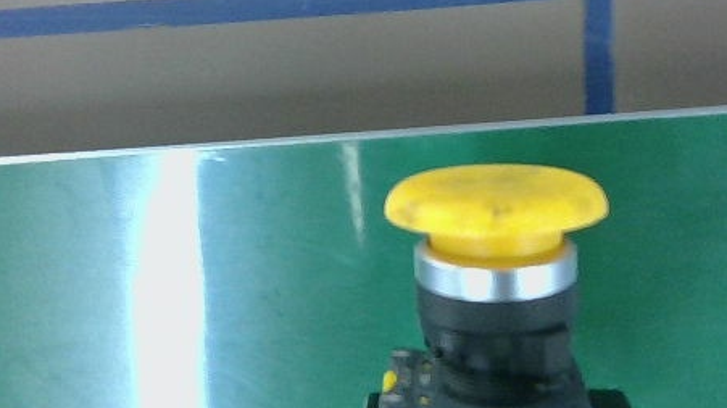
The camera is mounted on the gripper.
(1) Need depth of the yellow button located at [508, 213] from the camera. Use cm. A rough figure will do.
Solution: Roughly 14 cm from the viewpoint.
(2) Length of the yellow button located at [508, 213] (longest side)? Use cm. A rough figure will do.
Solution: It comes to about 4 cm.
